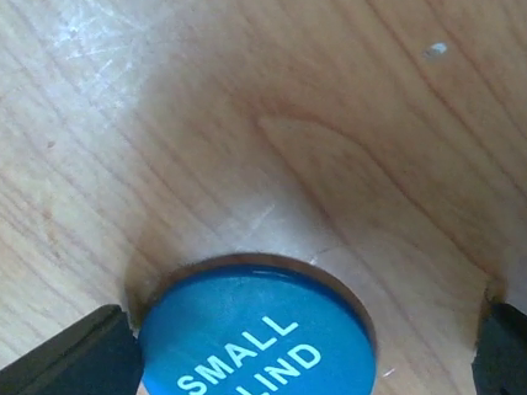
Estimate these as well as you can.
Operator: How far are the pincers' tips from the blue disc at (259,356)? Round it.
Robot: Around 1 cm.
